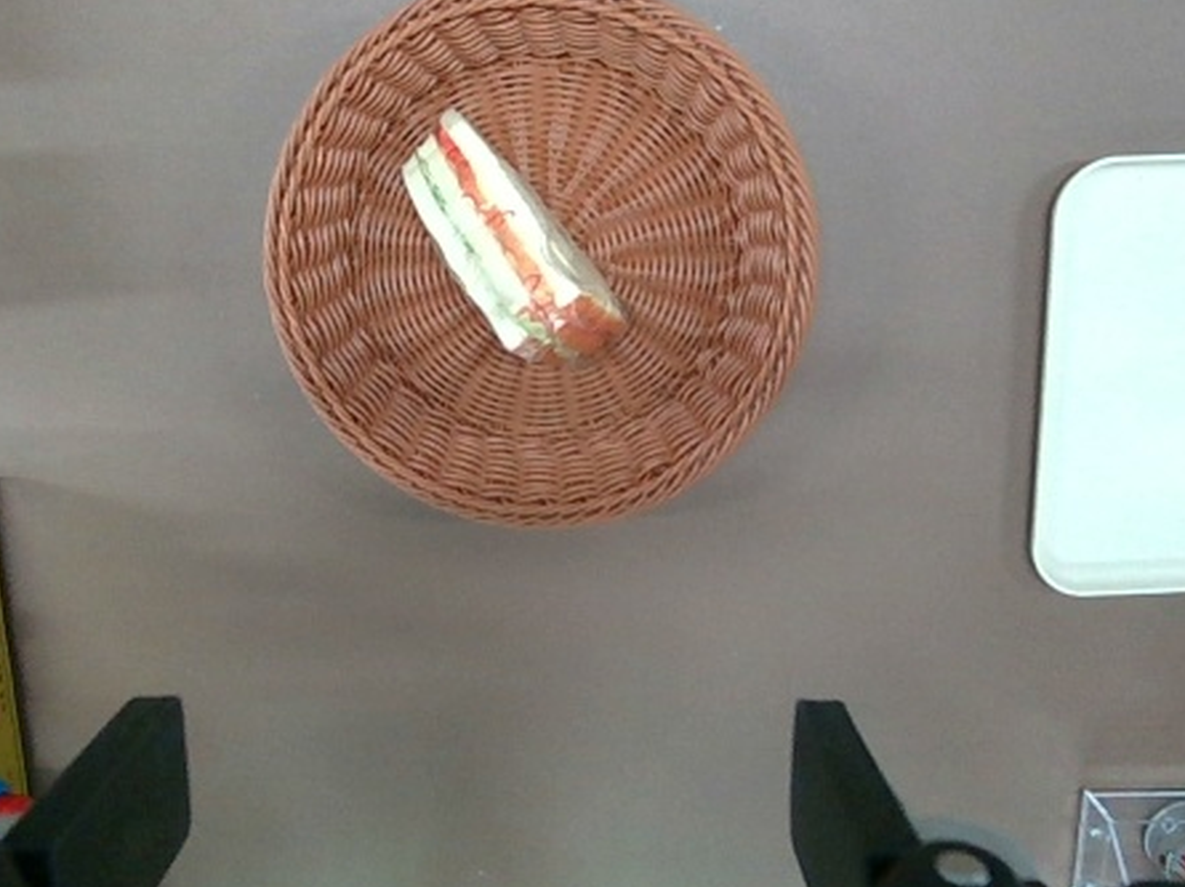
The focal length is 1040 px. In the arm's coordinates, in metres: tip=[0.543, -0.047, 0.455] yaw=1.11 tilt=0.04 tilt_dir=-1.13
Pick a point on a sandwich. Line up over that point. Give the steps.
Sandwich: at (507, 238)
Going straight down, the gripper lands at: (563, 355)
Error right in the image ~ -0.027 m
Error up in the image ~ 0.054 m
Image right, in the arm's axes = (cos(yaw), sin(yaw)) = (cos(1.11), sin(1.11)) = (0.445, 0.896)
Image up, in the arm's axes = (-sin(yaw), cos(yaw)) = (-0.896, 0.445)
Move = error right * image right + error up * image up = -0.027 * (0.445, 0.896) + 0.054 * (-0.896, 0.445) = (-0.060, 0.000) m
Goal = tip + move = (0.543, -0.047) + (-0.060, 0.000) = (0.483, -0.047) m
Length of the move = sqrt((-0.060)**2 + 0.000**2) = 0.060 m
Lined up to begin with (within 0.02 m)? 0.060 >= 0.02, so no
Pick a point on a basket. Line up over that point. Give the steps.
Basket: at (355, 384)
Going straight down, the gripper lands at: (563, 355)
Error right in the image ~ -0.120 m
Error up in the image ~ -0.032 m
Image right, in the arm's axes = (cos(yaw), sin(yaw)) = (cos(1.11), sin(1.11)) = (0.445, 0.896)
Image up, in the arm's axes = (-sin(yaw), cos(yaw)) = (-0.896, 0.445)
Move = error right * image right + error up * image up = -0.120 * (0.445, 0.896) + (-0.032) * (-0.896, 0.445) = (-0.025, -0.122) m
Goal = tip + move = (0.543, -0.047) + (-0.025, -0.122) = (0.518, -0.169) m
Length of the move = sqrt((-0.025)**2 + (-0.122)**2) = 0.125 m
Lined up to begin with (within 0.02 m)? 0.125 >= 0.02, so no
